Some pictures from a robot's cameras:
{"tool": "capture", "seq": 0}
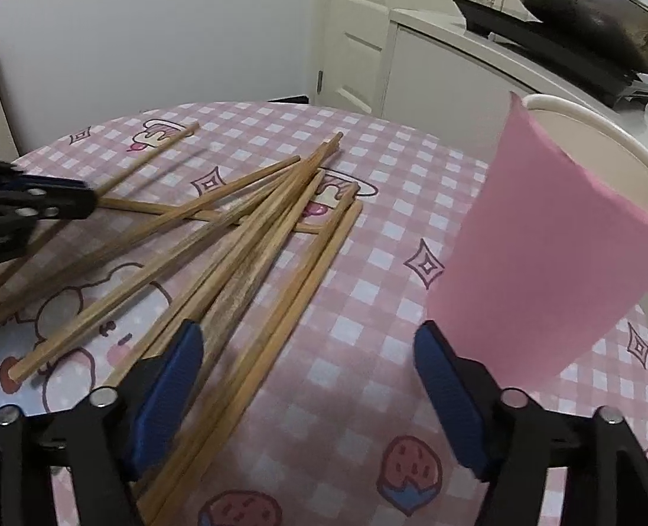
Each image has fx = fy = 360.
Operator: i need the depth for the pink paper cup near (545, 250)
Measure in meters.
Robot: About 0.095 m
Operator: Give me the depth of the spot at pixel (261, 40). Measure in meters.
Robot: About 1.341 m
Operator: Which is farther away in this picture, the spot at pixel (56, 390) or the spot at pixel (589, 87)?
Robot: The spot at pixel (589, 87)
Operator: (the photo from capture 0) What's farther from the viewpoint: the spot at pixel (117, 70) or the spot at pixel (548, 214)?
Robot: The spot at pixel (117, 70)
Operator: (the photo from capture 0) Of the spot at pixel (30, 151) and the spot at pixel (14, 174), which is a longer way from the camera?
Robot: The spot at pixel (30, 151)
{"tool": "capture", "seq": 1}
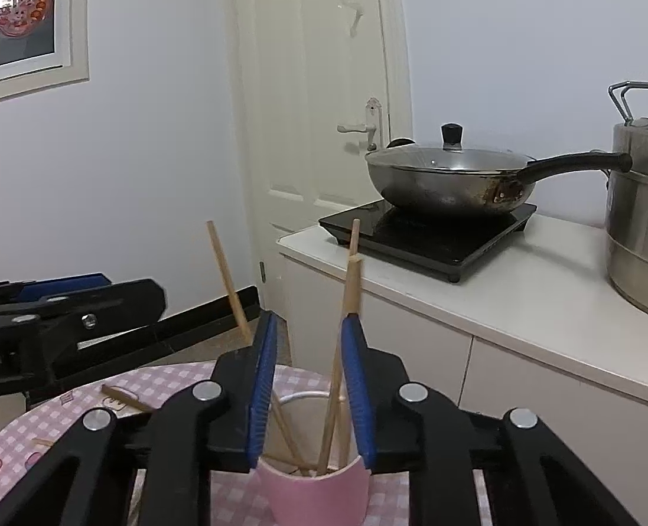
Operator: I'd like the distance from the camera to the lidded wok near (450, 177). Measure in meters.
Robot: About 0.488 m
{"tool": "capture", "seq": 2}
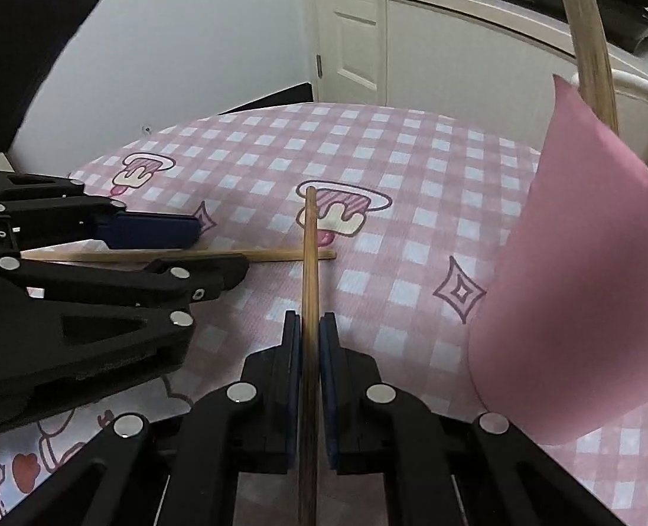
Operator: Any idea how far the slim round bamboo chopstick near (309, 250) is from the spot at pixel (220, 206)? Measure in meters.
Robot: About 0.081 m
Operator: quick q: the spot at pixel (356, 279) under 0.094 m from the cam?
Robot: No
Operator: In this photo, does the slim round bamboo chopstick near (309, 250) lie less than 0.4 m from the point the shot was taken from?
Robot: Yes
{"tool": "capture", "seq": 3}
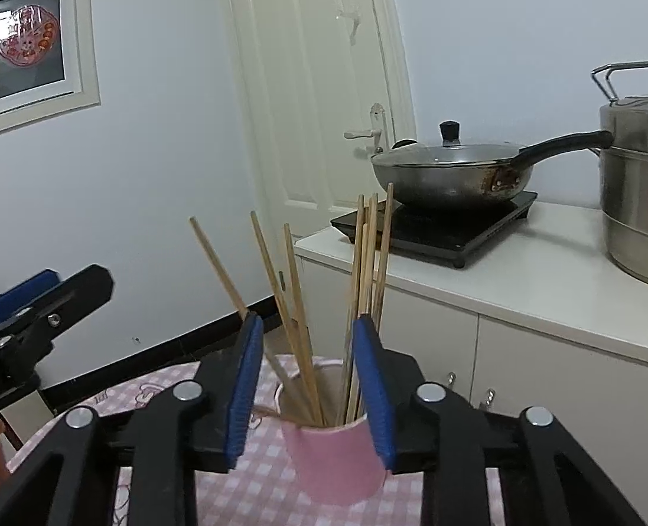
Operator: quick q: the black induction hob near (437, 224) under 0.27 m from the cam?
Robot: No
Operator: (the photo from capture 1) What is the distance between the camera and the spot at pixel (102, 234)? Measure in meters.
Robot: About 1.367 m
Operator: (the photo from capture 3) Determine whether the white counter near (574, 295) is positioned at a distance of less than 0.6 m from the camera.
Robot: Yes
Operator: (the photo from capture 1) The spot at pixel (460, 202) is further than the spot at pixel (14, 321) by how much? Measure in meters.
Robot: About 0.441 m
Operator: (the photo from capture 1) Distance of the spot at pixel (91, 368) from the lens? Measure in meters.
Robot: About 1.428 m
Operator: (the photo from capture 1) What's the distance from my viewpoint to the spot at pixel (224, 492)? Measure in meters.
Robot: About 0.274 m
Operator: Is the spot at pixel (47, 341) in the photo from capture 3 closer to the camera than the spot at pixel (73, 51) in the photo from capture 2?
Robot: Yes
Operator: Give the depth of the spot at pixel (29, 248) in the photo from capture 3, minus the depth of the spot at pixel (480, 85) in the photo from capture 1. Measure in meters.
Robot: 0.451 m
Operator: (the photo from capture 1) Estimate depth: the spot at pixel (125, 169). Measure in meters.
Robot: About 1.356 m
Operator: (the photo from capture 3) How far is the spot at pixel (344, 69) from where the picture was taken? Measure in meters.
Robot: About 1.064 m
